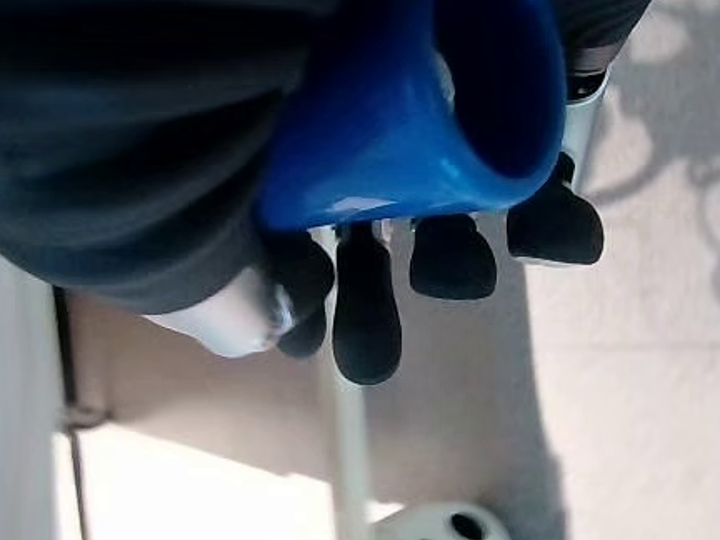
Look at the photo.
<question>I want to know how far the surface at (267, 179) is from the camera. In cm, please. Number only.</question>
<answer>9.3</answer>
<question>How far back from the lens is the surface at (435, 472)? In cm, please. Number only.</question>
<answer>64.2</answer>
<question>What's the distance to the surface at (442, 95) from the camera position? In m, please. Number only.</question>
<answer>0.068</answer>
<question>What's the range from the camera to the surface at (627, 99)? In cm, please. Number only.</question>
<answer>49.7</answer>
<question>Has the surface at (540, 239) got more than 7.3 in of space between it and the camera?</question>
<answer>no</answer>
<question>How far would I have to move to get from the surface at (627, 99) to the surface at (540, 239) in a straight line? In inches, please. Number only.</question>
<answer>17.2</answer>
